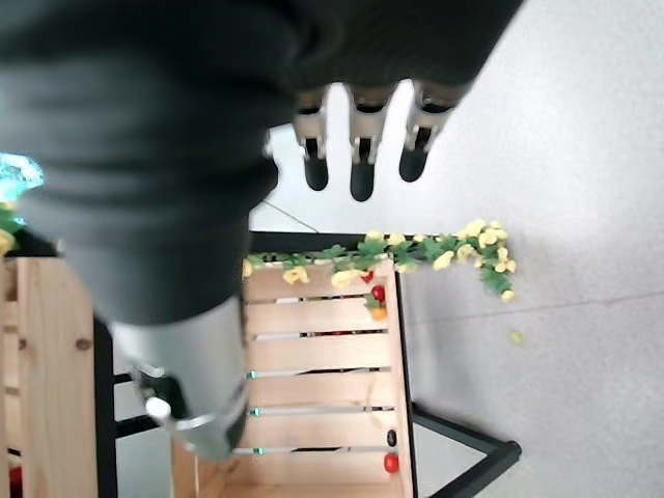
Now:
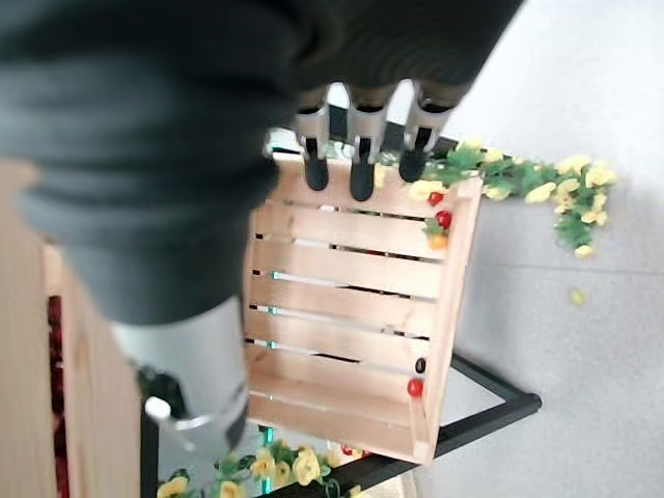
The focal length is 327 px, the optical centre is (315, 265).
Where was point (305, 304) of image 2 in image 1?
[272, 398]
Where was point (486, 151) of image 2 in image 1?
[388, 237]
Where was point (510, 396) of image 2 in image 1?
[491, 449]
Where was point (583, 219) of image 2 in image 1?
[497, 269]
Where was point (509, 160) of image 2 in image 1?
[411, 239]
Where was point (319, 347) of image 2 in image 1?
[293, 441]
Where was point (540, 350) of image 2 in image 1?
[504, 394]
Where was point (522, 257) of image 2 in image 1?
[464, 310]
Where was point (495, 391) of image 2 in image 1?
[476, 447]
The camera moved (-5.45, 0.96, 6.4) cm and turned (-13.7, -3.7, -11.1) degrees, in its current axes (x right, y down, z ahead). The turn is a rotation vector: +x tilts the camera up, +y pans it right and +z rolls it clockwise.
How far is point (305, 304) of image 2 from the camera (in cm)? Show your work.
Match in image 1: (272, 398)
Lens distortion: small
Corrected for the turn = (272, 398) rotated by (13.7, 3.7, 11.1) degrees = (279, 305)
Disparity in x = 279 - 305 = -26 px
Pixels from centre = 279 - 315 = -36 px
Depth = (focal length * move right - pixels from centre * move ahead) / disparity = (327 * (-5.45) - (-36) * 6.4) / (-26) = (-1782.15 - (-230.4)) / (-26) = -1551.75 / (-26) = 59.7 cm
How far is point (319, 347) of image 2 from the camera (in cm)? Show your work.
Match in image 1: (293, 441)
Lens distortion: small
Corrected for the turn = (293, 441) rotated by (13.7, 3.7, 11.1) degrees = (292, 345)
Disparity in x = 292 - 319 = -27 px
Pixels from centre = 292 - 315 = -23 px
Depth = (focal length * move right - pixels from centre * move ahead) / disparity = (327 * (-5.45) - (-23) * 6.4) / (-27) = (-1782.15 - (-147.2)) / (-27) = -1634.95 / (-27) = 60.6 cm
